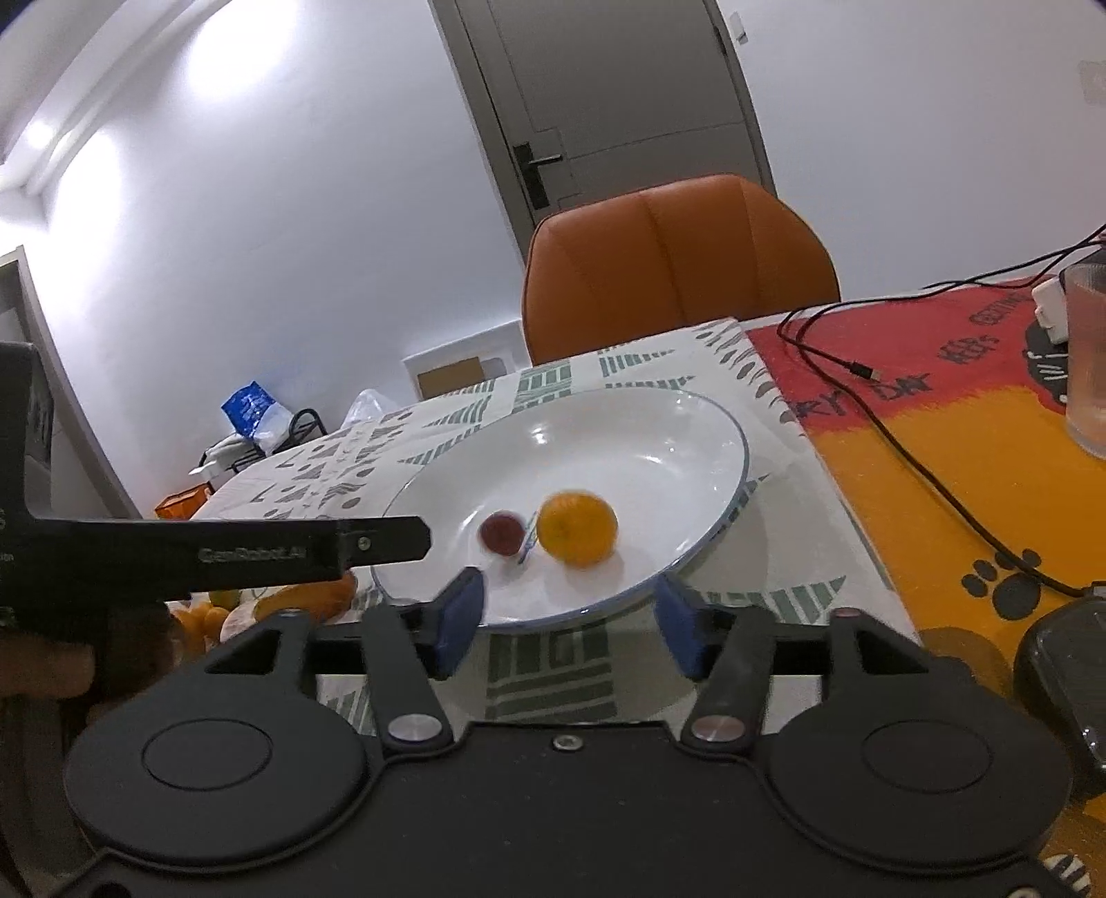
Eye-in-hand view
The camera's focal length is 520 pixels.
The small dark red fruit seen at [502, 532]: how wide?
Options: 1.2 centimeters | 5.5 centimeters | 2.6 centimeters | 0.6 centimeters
2.6 centimeters
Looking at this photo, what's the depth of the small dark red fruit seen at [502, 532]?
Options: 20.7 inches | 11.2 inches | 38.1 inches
11.2 inches
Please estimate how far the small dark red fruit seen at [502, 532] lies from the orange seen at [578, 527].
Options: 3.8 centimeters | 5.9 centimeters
5.9 centimeters
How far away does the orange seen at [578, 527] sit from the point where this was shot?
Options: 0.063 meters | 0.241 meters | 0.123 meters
0.241 meters
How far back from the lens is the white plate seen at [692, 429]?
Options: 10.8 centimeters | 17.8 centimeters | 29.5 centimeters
29.5 centimeters
